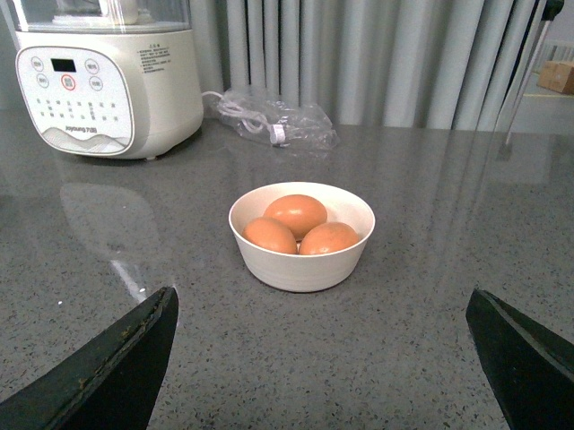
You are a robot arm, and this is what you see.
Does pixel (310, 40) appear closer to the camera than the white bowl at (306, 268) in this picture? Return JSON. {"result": false}
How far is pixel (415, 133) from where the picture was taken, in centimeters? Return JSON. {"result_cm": 63.8}
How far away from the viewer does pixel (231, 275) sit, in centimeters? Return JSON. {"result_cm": 29.4}
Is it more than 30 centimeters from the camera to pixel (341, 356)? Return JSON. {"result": false}
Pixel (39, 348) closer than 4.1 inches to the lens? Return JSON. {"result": false}
